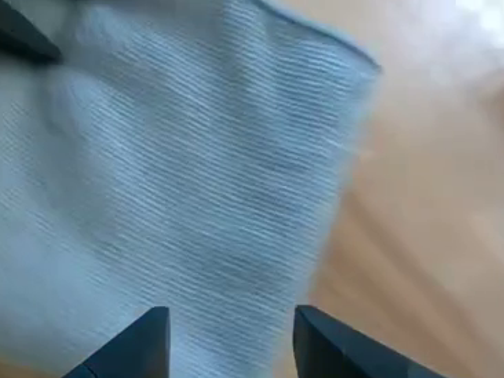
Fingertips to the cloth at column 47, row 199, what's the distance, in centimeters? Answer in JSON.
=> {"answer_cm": 8.4}
